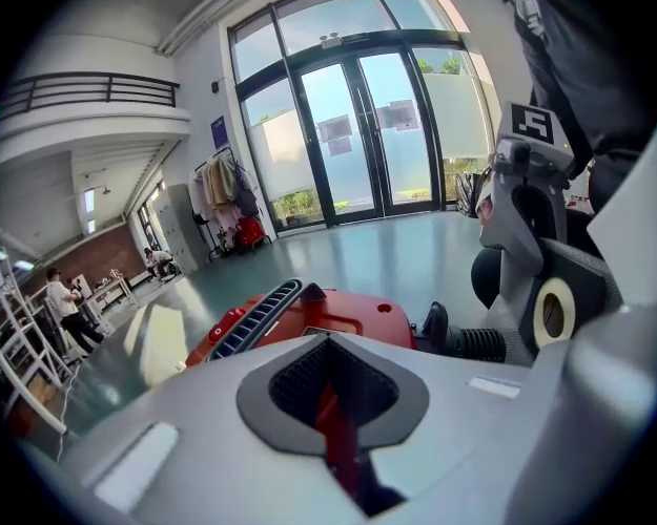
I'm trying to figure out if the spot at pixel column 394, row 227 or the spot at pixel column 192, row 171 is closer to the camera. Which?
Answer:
the spot at pixel column 394, row 227
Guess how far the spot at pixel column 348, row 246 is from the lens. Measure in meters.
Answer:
1.52 m
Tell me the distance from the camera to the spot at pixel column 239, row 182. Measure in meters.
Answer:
1.80 m
